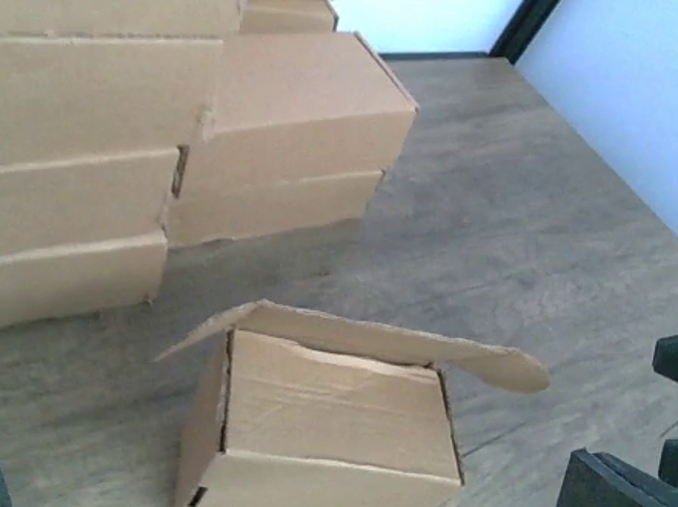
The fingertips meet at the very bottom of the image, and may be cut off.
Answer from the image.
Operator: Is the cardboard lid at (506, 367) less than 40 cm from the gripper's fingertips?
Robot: yes
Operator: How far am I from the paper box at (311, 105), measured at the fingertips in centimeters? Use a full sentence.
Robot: The gap from the gripper tips to the paper box at (311, 105) is around 33.0 cm.
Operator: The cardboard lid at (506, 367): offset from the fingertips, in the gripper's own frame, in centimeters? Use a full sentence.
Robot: In the end effector's own frame, reaching the cardboard lid at (506, 367) takes a move of 10.1 cm right, 8.2 cm down and 15.7 cm forward.
